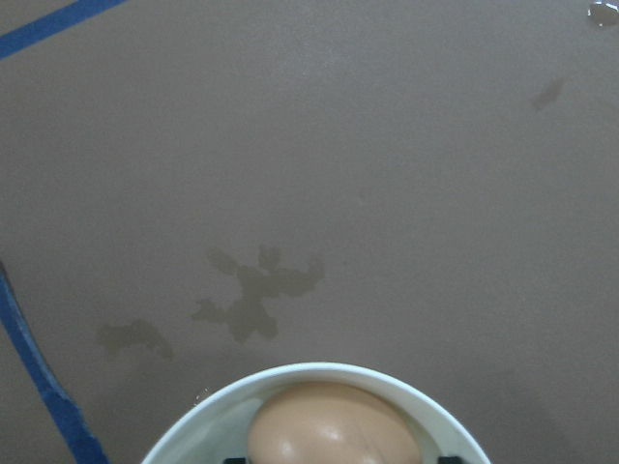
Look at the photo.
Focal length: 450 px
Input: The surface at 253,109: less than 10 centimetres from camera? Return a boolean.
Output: False
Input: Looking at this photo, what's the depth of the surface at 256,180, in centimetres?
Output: Around 19.4 centimetres.
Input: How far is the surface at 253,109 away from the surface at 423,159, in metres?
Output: Roughly 0.079 metres.
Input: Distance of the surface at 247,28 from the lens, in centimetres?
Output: Roughly 20.7 centimetres from the viewpoint.
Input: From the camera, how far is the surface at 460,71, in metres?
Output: Its depth is about 0.214 metres.
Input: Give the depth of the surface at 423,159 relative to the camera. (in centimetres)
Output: Roughly 20.4 centimetres.
